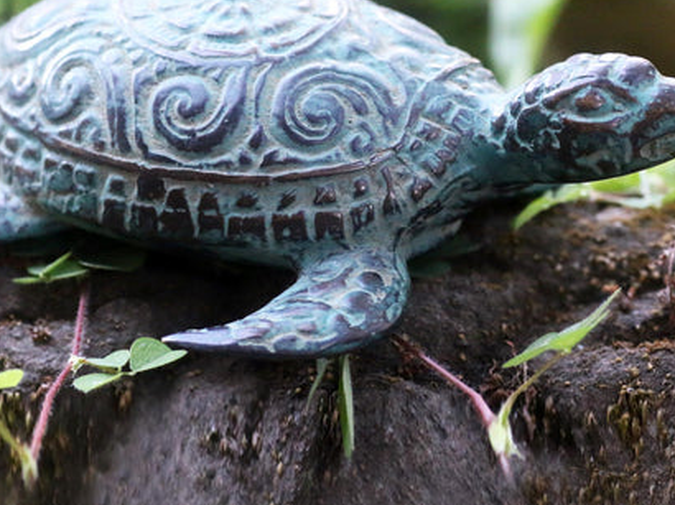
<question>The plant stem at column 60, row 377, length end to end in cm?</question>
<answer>4.0 cm</answer>
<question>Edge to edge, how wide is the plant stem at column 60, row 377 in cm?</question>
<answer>0.2 cm</answer>
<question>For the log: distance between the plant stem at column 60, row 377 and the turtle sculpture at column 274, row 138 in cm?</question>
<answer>7.4 cm</answer>
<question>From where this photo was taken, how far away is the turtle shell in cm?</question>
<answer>37.9 cm</answer>
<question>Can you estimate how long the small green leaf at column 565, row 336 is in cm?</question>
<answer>3.0 cm</answer>
